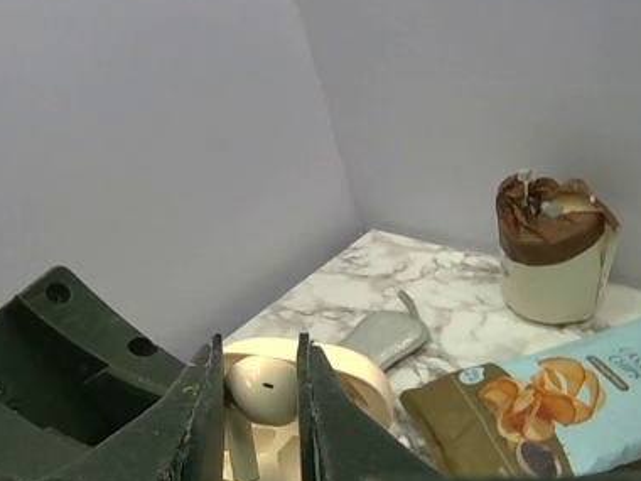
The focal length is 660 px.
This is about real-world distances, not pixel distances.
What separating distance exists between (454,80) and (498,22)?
0.09 meters

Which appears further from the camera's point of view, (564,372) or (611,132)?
(611,132)

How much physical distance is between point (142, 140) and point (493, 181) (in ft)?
1.45

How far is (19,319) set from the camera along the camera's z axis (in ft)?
0.67

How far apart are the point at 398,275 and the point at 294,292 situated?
15.2cm

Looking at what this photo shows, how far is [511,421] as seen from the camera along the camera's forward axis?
59.3 centimetres

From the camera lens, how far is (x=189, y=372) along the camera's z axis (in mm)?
126

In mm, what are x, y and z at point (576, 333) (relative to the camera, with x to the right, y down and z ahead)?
(279, 102, 732)

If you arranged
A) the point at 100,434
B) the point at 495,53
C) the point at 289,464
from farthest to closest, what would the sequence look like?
1. the point at 495,53
2. the point at 100,434
3. the point at 289,464

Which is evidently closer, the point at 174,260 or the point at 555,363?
the point at 555,363

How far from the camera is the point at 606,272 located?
723mm

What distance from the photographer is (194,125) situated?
856mm

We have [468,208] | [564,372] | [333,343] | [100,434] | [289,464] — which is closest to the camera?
[289,464]

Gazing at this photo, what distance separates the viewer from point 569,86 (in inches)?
28.15

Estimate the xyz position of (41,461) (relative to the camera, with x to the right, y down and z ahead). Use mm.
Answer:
(-73, 58, 167)

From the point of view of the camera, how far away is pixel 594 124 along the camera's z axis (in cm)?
71.6

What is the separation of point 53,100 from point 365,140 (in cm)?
44.1

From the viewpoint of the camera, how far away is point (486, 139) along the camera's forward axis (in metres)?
0.83

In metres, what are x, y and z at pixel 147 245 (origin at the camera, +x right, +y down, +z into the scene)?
(-0.221, 0.007, 0.837)

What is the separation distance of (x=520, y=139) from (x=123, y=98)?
0.47 m

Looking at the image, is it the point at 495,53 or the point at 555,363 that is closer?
the point at 555,363

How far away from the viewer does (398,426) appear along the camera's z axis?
681 millimetres

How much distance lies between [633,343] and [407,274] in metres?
0.34
